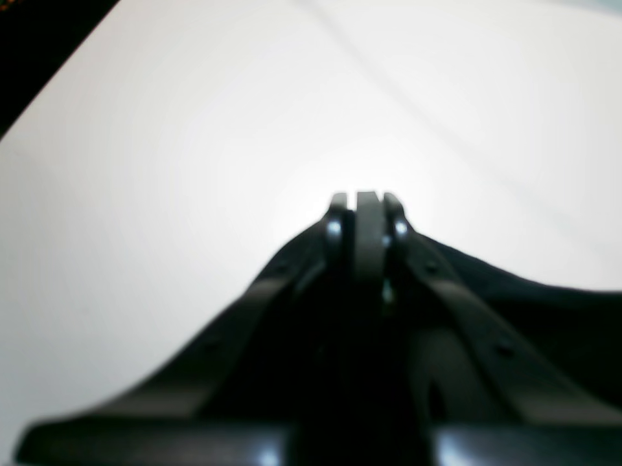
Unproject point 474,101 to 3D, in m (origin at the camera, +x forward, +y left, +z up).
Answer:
(0.320, -0.157, 0.127)

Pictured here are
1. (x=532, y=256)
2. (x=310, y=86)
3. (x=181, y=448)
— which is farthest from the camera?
(x=310, y=86)

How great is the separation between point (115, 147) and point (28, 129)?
88 mm

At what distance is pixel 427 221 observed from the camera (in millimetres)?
270

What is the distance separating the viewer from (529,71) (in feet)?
1.082

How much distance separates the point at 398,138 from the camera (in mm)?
310

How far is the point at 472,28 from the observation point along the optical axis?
0.348 metres

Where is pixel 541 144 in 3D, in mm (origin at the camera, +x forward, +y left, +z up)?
(292, -207, 80)

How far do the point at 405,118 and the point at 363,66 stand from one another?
74 mm

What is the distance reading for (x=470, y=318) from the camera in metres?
0.066

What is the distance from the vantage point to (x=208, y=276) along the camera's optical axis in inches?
10.55

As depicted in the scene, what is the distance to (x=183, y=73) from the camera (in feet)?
1.182

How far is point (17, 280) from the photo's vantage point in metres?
0.282

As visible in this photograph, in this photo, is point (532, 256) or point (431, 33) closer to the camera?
point (532, 256)

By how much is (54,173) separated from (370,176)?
10.48 inches

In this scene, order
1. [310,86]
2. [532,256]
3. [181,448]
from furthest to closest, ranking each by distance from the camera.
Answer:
[310,86] → [532,256] → [181,448]

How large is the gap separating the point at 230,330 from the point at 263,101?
0.308 meters

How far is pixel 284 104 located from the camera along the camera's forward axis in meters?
0.337

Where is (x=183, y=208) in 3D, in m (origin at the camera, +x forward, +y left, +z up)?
(0.298, 0.101, 0.020)

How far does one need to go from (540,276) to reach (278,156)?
23.1cm

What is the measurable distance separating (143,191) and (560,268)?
33.4cm

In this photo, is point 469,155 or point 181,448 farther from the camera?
point 469,155
